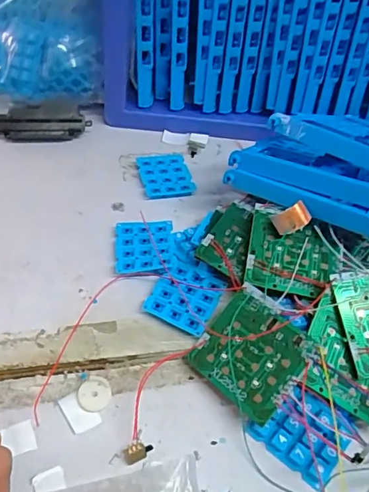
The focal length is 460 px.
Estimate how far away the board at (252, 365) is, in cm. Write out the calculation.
Endpoints: (214, 317), (292, 382)
Real span ~ 7.2 cm
Span in the image = sqrt((292 - 214)**2 + (382 - 317)**2) = 102 px
Depth = focal length * real span / span in the image = 460 * 7.2 / 102 = 32.5 cm
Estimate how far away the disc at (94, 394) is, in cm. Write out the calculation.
Endpoints: (94, 375), (94, 412)
Real span ~ 2.6 cm
Span in the image = 412 - 375 = 37 px
Depth = focal length * real span / span in the image = 460 * 2.6 / 37 = 32.3 cm
